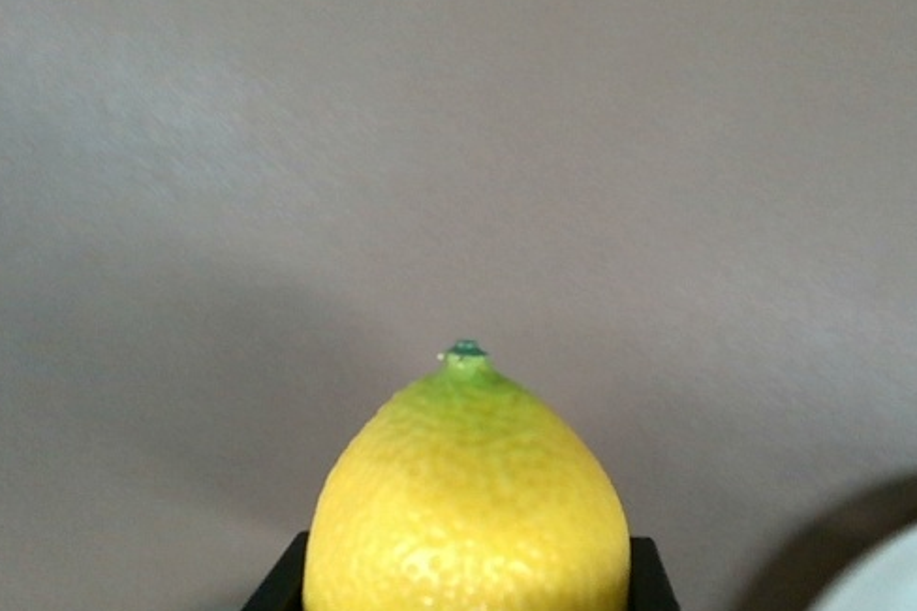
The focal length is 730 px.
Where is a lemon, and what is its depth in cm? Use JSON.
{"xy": [466, 579], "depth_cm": 11.5}
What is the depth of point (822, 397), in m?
0.270
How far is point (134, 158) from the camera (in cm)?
25.1
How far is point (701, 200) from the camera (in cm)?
26.2
